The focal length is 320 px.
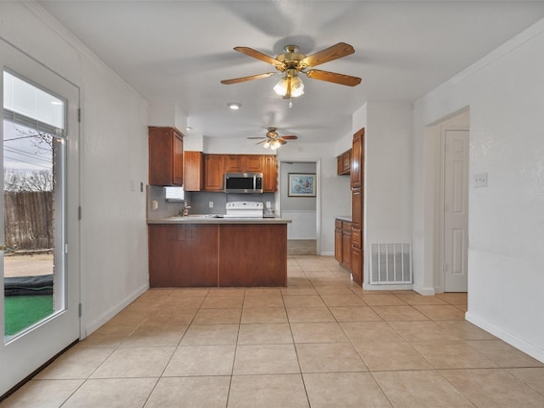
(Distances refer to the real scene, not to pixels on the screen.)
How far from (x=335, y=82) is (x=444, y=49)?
93 cm

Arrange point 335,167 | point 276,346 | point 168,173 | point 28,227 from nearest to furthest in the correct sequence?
point 28,227, point 276,346, point 168,173, point 335,167

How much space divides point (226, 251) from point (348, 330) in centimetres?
201

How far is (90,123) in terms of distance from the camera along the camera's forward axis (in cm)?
274

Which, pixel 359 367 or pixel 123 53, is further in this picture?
pixel 123 53

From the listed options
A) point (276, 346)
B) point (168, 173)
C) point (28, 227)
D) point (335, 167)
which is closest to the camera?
point (28, 227)

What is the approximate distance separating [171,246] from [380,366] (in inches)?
117

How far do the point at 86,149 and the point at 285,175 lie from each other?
6.85 m

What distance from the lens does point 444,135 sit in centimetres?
394

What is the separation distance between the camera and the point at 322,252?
6844mm

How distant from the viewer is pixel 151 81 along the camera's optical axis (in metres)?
3.41

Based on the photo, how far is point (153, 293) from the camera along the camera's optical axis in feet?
13.1

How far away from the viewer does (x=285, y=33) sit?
240cm

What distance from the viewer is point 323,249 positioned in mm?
6867

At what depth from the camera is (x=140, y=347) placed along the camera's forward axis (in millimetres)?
2498

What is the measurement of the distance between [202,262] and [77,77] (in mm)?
2553

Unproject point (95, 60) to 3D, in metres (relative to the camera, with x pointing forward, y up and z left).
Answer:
(2.81, 1.26, 1.54)

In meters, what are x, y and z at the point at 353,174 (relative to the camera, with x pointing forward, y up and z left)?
(4.61, 0.43, -1.18)

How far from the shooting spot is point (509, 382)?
1986mm

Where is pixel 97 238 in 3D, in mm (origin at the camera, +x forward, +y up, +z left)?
(2849, -306, 1546)

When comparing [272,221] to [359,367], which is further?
[272,221]

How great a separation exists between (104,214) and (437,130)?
12.7 feet

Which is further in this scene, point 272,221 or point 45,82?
point 272,221
